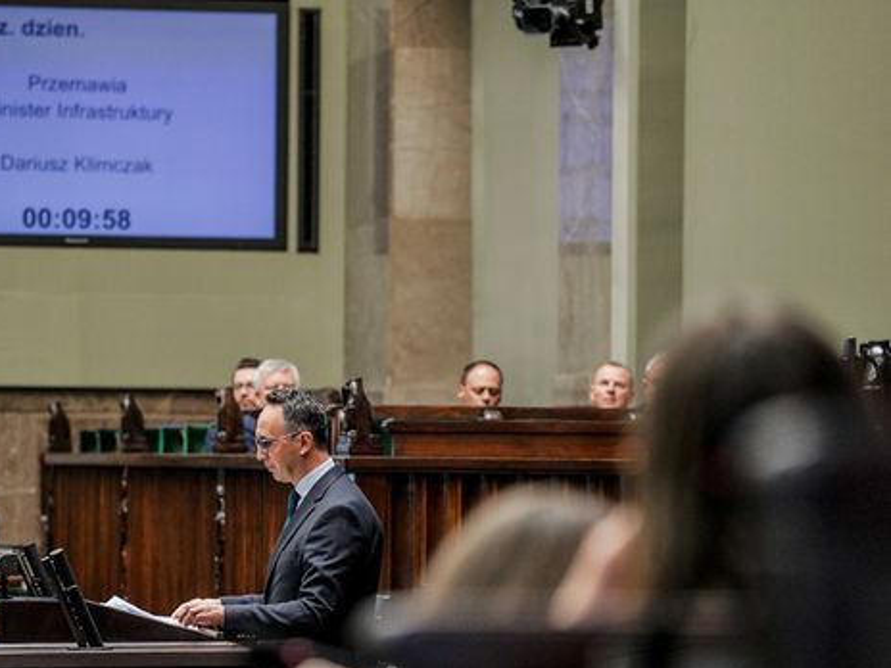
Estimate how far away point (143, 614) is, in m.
7.31
